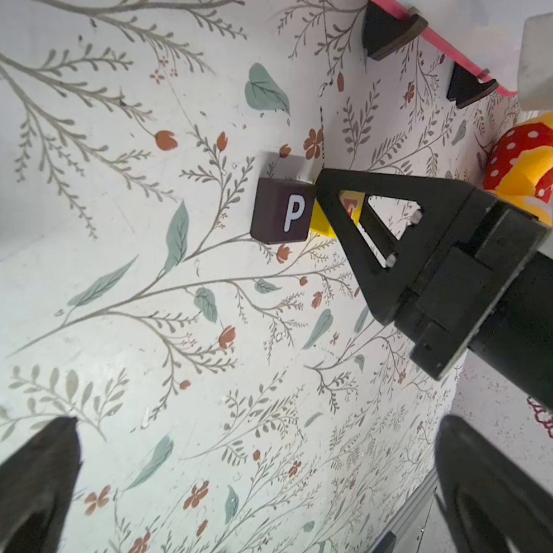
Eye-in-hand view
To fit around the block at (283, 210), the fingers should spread three centimetres.
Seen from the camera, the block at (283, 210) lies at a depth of eighteen centimetres.
